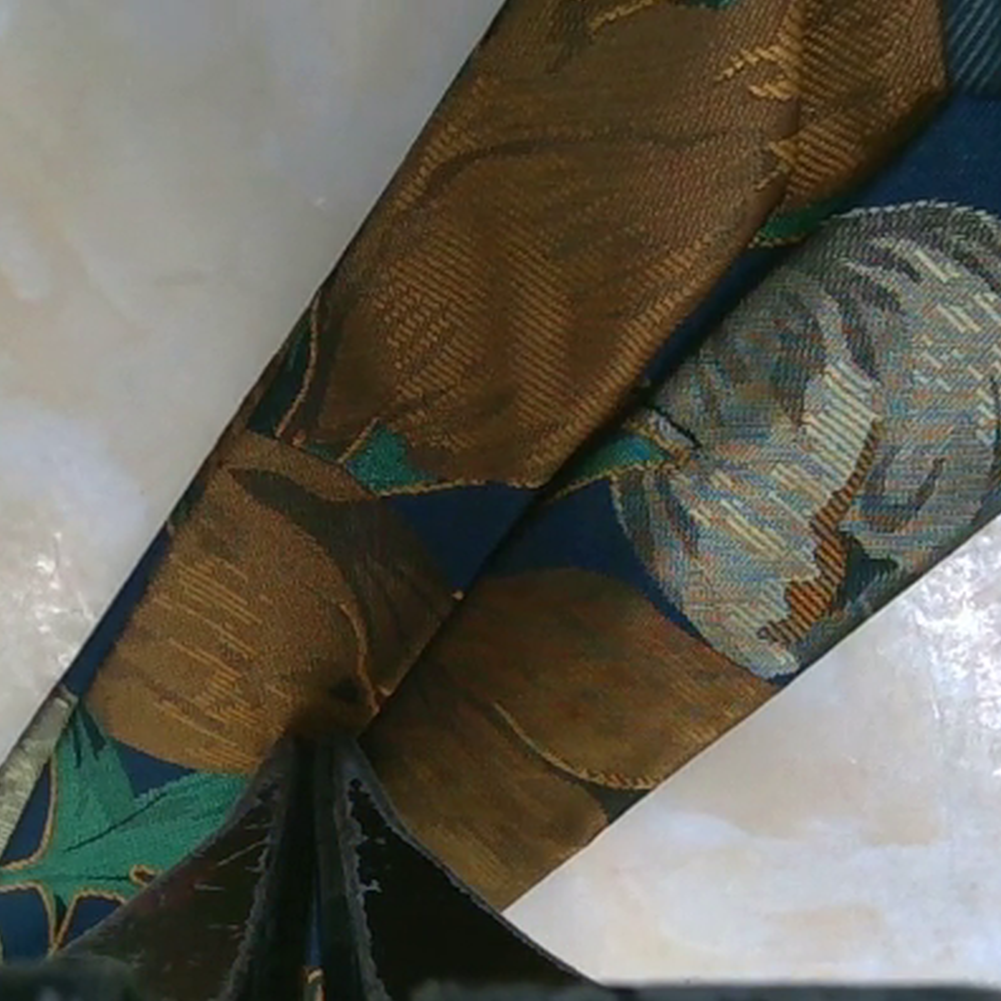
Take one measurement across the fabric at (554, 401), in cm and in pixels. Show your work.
True size ≈ 7.3 cm
Endpoints: (389, 188), (777, 688)
Size in pixels = √((777 − 389)² + (688 − 188)²) = 633 px
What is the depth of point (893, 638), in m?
0.130
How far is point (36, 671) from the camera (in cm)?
15.8
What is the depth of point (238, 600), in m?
0.138
